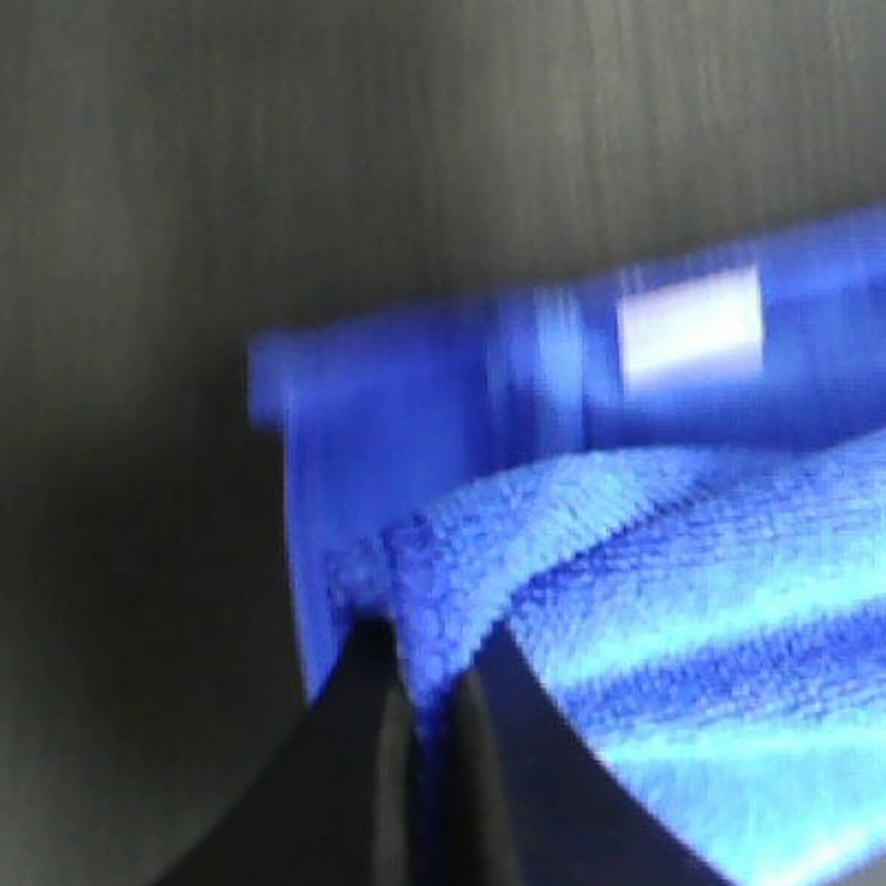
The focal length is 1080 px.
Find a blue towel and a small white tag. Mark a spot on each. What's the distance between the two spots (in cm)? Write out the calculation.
Blue towel: pixel (812, 578), depth ≈ 16.4 cm
Small white tag: pixel (695, 331), depth ≈ 17.2 cm
Offset across the image ≈ 4.1 cm
Depth offset = 17.2 - 16.4 = 0.8 cm
Straight-line distance = √(offset across the image² + depth offset²) = √(4.1² + 0.8²) = 4.2 cm
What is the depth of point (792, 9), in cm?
17.6
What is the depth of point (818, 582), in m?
0.165
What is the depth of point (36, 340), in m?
0.158
